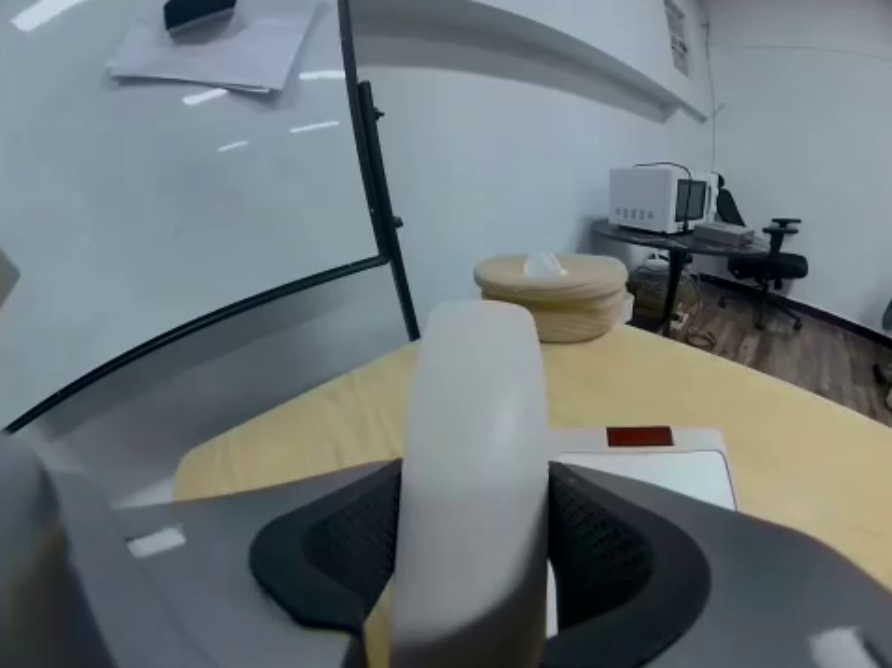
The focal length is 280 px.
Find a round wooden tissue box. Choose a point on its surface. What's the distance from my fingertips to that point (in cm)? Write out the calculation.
Where the fingertips would meet: pixel (465, 467), depth ≈ 10.7 cm
Round wooden tissue box: pixel (577, 306), depth ≈ 32.9 cm
Ahead = object depth - fingertip depth = 32.9 - 10.7 = 22.2 cm
Right of the fingertips ≈ 12.1 cm
Down from the fingertips ≈ -8.7 cm
Total distance = √(ahead² + right² + down²) = √(22.2² + 12.1² + (-8.7)²) = 26.7 cm
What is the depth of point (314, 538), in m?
0.05
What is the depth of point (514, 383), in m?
0.09
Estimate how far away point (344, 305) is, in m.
0.76
